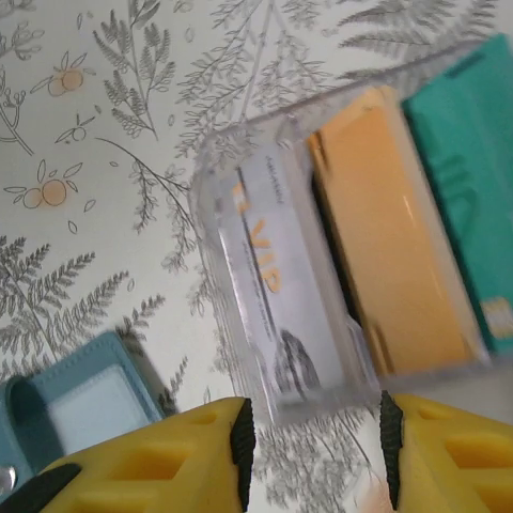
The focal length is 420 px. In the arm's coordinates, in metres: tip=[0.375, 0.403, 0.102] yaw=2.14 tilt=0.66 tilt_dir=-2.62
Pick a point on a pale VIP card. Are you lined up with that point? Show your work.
Pale VIP card: pixel (279, 290)
Where the gripper would land if lowered straight down: (311, 394)
Error right in the picture ≈ -0.011 m
Error up in the picture ≈ 0.035 m
Picture right, in the arm's axes = (cos(yaw), sin(yaw)) = (cos(2.14), sin(2.14)) = (-0.539, 0.842)
Picture up, in the arm's axes = (-sin(yaw), cos(yaw)) = (-0.842, -0.539)
Move = error right × picture right + error up × picture up = -0.011 × (-0.539, 0.842) + 0.035 × (-0.842, -0.539) = (-0.024, -0.028) m
New position = tip + move = (0.375, 0.403) + (-0.024, -0.028) = (0.351, 0.375) m
Distance to move = √((-0.024)² + (-0.028)²) = 0.037 m
Lined up (within 0.02 m)? 0.037 ≥ 0.02, so no
